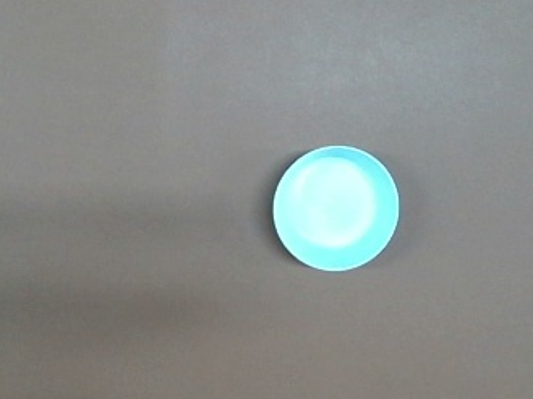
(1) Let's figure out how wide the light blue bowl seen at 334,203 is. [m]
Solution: about 0.121 meters
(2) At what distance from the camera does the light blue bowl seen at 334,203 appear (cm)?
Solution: about 64.0 centimeters
